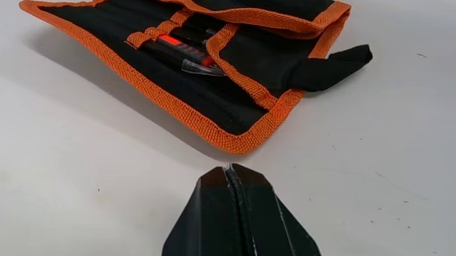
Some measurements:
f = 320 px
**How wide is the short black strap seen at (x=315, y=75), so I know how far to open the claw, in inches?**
0.6 inches.

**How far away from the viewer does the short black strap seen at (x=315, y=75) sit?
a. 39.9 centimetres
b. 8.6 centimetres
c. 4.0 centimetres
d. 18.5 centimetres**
d. 18.5 centimetres

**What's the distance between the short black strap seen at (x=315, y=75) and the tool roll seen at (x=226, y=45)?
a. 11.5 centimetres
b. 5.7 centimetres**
b. 5.7 centimetres

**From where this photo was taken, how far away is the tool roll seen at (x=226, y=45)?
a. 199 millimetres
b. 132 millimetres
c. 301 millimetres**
a. 199 millimetres

